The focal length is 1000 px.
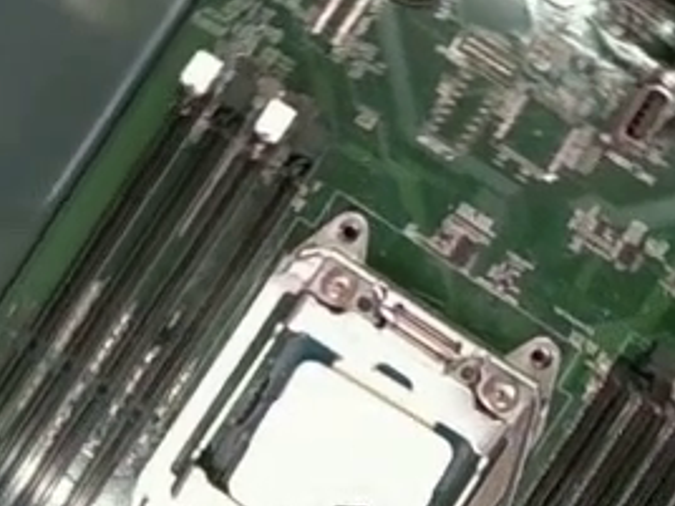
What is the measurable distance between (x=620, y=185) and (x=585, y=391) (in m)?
0.051

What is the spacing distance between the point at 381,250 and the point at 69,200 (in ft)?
0.256

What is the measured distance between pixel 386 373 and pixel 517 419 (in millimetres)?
34

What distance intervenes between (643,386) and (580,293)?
2.6 centimetres

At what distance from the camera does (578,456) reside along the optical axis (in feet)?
0.816

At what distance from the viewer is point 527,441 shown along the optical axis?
0.811 ft

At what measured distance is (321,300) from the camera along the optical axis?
0.243 metres

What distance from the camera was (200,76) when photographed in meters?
0.227

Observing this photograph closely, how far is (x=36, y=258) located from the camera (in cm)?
24.4

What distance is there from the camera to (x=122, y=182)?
243 millimetres

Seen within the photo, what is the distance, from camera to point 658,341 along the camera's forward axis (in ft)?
0.825

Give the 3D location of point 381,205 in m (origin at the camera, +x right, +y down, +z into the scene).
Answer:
(0.011, -0.012, 0.247)

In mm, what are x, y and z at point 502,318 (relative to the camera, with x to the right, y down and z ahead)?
(40, 15, 250)

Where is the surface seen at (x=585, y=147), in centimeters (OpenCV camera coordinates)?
(6.1, -2.6, 24.9)

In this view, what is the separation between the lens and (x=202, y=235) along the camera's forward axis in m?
0.243

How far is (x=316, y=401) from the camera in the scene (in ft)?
0.790

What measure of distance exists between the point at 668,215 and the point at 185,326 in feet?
0.397
